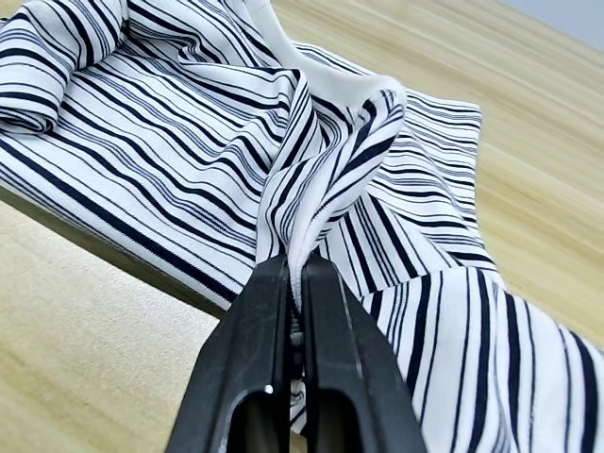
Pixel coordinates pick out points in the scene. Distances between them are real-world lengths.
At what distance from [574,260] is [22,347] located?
25.7cm

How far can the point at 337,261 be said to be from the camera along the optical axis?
11.3cm

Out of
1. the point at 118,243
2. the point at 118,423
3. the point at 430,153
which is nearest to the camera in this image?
the point at 118,423

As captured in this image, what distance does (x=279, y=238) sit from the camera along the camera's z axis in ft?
0.350

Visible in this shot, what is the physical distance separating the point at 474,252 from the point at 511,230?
5.9 cm

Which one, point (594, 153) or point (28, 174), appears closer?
point (28, 174)

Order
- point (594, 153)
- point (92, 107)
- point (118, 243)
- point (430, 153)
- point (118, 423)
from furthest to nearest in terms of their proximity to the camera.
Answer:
1. point (594, 153)
2. point (430, 153)
3. point (92, 107)
4. point (118, 243)
5. point (118, 423)

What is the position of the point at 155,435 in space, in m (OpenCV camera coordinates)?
(-0.040, 0.053, 0.079)

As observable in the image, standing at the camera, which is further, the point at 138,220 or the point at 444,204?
the point at 444,204

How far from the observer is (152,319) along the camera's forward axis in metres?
0.095

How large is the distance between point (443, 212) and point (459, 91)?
19.6cm

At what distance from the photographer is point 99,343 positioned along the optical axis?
88 millimetres

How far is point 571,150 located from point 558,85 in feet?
0.603

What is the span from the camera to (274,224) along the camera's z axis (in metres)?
0.113

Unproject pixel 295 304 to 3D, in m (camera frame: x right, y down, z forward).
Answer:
(-0.002, 0.019, 0.086)

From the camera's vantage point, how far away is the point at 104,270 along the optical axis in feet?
0.331

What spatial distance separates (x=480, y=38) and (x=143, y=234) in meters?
0.511

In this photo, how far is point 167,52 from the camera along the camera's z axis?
0.588 feet

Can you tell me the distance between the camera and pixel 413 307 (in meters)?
0.106

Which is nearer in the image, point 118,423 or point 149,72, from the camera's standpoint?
point 118,423

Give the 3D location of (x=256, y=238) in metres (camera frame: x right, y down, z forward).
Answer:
(-0.018, -0.002, 0.116)

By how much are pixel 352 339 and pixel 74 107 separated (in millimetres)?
172

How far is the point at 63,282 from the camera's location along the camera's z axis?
9.6cm
